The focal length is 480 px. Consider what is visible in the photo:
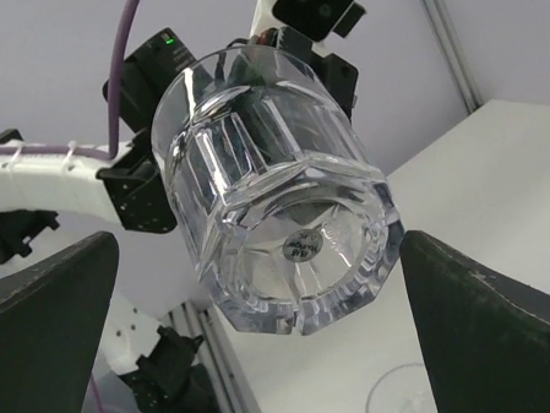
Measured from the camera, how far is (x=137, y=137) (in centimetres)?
35.8

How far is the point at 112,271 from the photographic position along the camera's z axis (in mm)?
147

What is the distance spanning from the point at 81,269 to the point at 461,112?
1.050 metres

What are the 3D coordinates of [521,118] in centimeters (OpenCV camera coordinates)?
(45.5, -16.3, 87.6)

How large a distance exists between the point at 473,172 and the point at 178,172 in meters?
0.755

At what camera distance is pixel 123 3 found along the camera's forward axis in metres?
0.763

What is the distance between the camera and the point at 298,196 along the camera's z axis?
136 millimetres

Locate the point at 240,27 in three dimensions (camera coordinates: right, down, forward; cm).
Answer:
(-6.1, -32.1, 84.1)

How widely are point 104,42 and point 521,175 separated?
70.2 cm

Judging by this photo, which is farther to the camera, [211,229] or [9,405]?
[211,229]

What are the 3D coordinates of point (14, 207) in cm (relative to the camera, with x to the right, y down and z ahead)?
(-25.5, 0.1, 46.4)

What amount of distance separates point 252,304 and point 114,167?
0.280m

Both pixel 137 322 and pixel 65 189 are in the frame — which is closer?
pixel 65 189

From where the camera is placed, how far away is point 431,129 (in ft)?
3.384

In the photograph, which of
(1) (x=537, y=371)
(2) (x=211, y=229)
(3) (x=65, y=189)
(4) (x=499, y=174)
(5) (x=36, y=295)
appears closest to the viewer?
(1) (x=537, y=371)

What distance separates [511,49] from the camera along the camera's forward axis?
85.5cm

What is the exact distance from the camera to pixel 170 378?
60.7 centimetres

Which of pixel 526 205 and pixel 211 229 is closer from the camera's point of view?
pixel 211 229

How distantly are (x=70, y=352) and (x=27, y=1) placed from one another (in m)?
0.772

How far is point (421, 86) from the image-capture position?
994 mm

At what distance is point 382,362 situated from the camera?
0.602 m

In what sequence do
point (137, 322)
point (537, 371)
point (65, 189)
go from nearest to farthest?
point (537, 371)
point (65, 189)
point (137, 322)

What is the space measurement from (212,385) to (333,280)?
0.623 m
